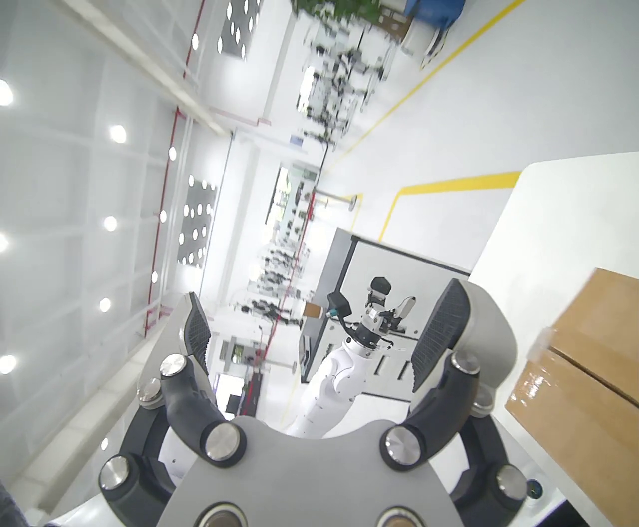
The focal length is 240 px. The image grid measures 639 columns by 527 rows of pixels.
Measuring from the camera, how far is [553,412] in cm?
28.2

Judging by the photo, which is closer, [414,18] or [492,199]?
[492,199]

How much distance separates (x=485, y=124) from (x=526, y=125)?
0.392 metres

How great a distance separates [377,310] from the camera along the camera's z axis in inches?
20.86

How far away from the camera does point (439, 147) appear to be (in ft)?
7.042

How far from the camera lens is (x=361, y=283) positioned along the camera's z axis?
966 millimetres

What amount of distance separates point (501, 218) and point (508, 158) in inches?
44.05

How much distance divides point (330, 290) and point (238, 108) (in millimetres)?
5647

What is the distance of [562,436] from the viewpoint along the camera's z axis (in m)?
0.266

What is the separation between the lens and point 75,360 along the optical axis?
3.743 m

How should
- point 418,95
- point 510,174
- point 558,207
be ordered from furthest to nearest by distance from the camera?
point 418,95, point 510,174, point 558,207

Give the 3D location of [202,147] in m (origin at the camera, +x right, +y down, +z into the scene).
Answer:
(-2.516, -2.718, 5.384)

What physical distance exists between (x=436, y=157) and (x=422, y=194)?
365 mm

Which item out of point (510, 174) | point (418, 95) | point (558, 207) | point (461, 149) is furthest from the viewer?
point (418, 95)

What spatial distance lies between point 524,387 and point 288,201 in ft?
18.832

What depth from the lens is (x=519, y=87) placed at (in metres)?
1.388

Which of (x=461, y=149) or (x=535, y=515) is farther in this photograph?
(x=461, y=149)

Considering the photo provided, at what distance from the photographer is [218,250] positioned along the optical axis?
6081 millimetres

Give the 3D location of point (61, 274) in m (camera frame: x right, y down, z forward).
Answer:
(-3.557, 0.100, 3.245)

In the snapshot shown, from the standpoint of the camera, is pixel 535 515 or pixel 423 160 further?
pixel 423 160

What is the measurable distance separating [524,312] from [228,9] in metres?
6.654

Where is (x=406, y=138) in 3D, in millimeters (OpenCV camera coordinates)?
(1166, -1579, 2900)

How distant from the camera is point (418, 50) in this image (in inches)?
111.66
